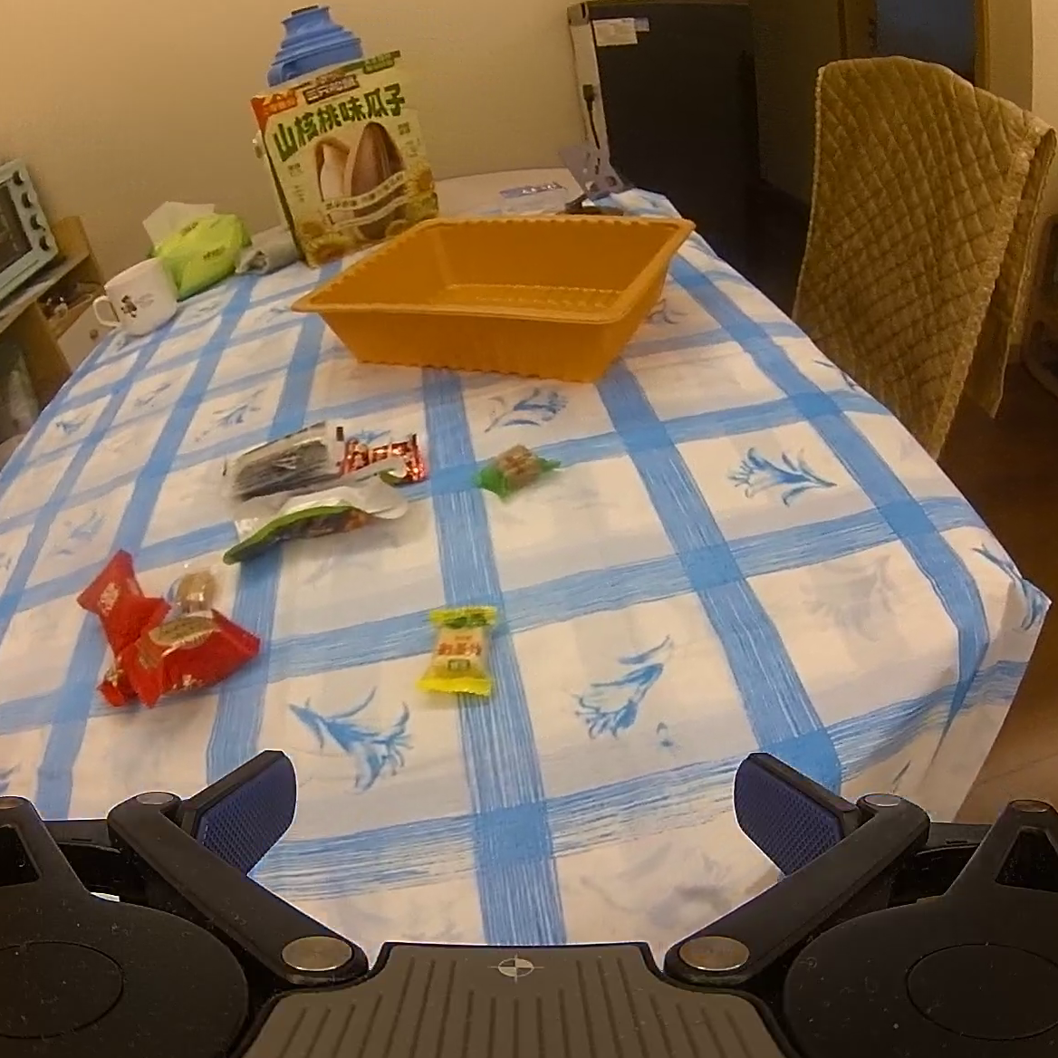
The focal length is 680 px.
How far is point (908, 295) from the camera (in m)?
0.777
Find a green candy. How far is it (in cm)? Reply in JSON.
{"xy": [513, 470], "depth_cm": 37.8}
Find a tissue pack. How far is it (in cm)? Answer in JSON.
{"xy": [200, 242], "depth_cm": 79.2}
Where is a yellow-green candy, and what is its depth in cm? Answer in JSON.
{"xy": [458, 663], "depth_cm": 29.6}
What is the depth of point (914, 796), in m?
0.306
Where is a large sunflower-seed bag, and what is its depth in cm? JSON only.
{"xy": [350, 165], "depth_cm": 69.2}
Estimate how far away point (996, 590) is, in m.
0.286
